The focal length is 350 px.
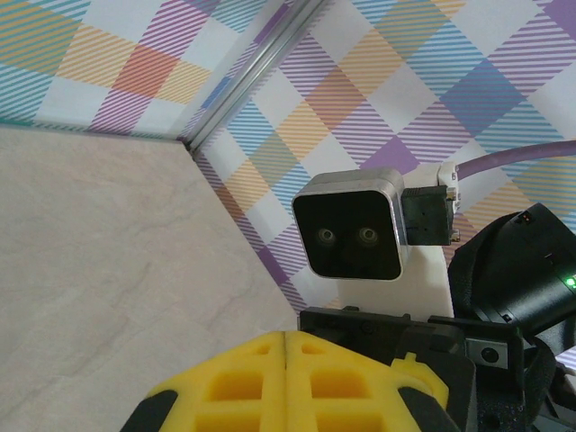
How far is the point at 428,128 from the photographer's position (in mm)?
608

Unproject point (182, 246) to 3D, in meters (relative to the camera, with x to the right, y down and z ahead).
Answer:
(-0.163, 0.047, 0.572)

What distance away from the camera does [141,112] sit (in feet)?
2.136

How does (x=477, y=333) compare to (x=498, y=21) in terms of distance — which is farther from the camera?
(x=498, y=21)

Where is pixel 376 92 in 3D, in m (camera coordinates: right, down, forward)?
(0.170, -0.227, 0.640)

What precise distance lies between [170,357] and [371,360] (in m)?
0.422

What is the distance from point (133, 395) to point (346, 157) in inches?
20.33

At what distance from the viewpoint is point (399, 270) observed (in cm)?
14.0

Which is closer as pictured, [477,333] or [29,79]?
[477,333]

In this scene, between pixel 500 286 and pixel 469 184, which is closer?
pixel 500 286

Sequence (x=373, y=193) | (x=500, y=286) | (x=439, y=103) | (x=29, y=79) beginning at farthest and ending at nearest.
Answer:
(x=439, y=103)
(x=29, y=79)
(x=500, y=286)
(x=373, y=193)

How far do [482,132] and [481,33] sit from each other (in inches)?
6.13

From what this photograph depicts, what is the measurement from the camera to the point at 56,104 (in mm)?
523

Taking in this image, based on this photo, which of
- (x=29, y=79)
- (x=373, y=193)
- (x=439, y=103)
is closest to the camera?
(x=373, y=193)

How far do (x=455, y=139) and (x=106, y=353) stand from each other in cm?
59.7

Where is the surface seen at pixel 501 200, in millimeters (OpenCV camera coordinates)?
(361, -28, 578)

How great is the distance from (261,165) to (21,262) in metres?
0.483

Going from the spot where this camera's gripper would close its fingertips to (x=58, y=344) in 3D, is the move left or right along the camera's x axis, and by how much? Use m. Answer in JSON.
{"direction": "left", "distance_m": 0.230}

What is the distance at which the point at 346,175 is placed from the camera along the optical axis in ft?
0.485

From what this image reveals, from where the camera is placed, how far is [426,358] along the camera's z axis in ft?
0.400

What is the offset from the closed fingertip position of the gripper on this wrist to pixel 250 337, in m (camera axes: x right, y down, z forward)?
(-0.051, 0.154, 0.461)

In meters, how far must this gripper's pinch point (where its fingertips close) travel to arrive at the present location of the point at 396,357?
0.054

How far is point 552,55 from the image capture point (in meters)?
0.521

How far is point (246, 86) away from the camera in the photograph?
2.410 feet

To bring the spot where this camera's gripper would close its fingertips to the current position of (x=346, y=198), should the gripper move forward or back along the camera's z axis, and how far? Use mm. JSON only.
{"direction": "forward", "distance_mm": 43}

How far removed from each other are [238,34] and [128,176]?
0.325 metres

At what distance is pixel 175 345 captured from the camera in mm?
452
